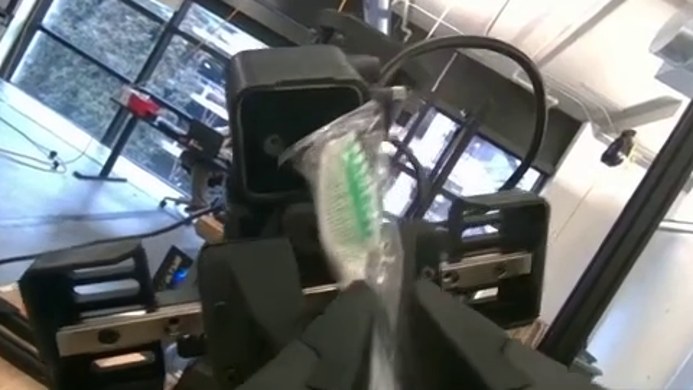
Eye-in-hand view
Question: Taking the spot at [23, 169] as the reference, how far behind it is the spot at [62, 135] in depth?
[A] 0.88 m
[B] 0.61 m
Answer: A

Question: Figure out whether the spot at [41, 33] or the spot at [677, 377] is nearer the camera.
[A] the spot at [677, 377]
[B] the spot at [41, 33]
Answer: A

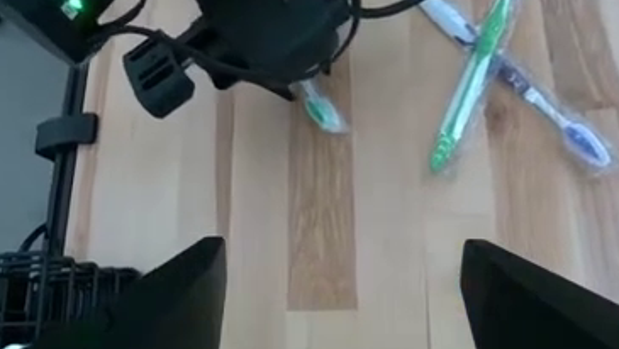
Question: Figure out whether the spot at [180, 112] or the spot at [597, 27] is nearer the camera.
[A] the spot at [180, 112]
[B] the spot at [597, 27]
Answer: B

